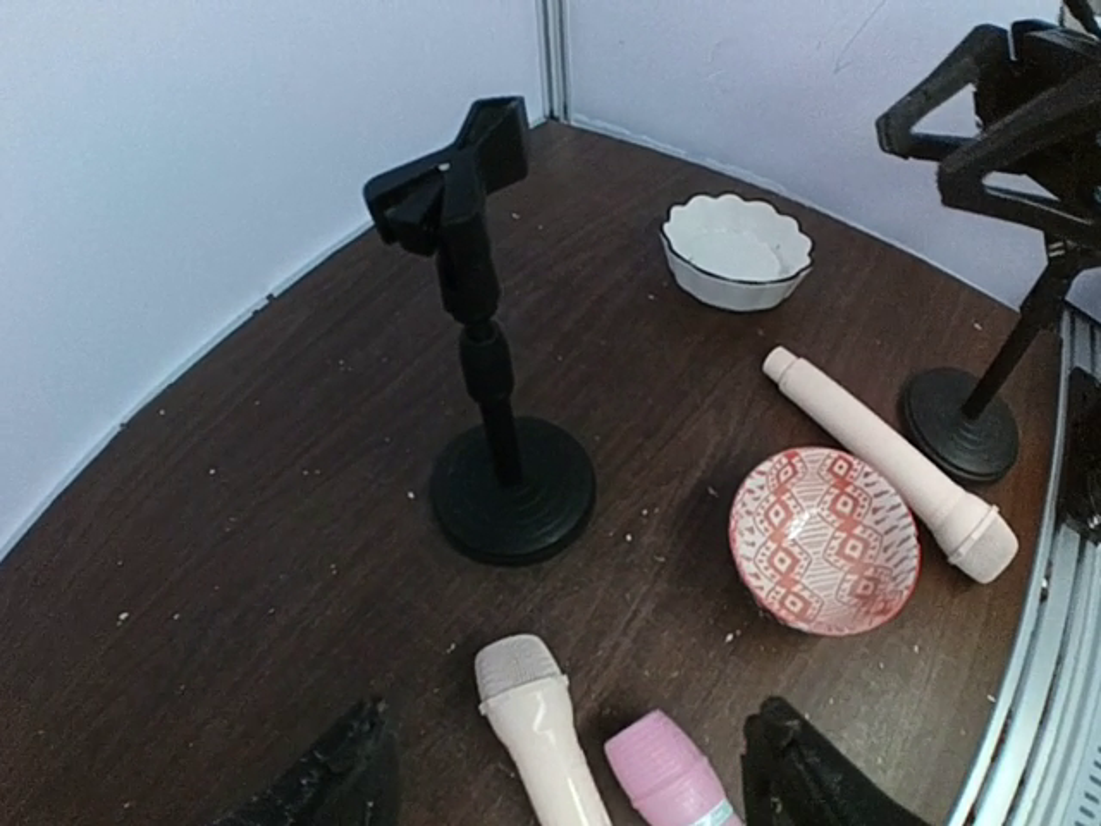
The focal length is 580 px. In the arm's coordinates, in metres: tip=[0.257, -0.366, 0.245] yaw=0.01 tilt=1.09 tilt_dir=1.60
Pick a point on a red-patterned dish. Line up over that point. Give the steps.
Red-patterned dish: at (823, 534)
Going straight down, the gripper lands at: (586, 785)
Offset right in the image ≈ 0.153 m
Offset up in the image ≈ 0.144 m
Image right, in the arm's axes = (cos(yaw), sin(yaw)) = (cos(0.01), sin(0.01)) = (1.000, 0.010)
Image up, in the arm's axes = (-sin(yaw), cos(yaw)) = (-0.010, 1.000)
Move = offset right · image right + offset up · image up = 0.153 · (1.000, 0.010) + 0.144 · (-0.010, 1.000) = (0.152, 0.146) m
New position = tip + move = (0.257, -0.366) + (0.152, 0.146) = (0.409, -0.220) m
Length of the move = √(0.152² + 0.146²) = 0.211 m
Lined up before moving (within 0.02 m)? 0.211 ≥ 0.02, so no
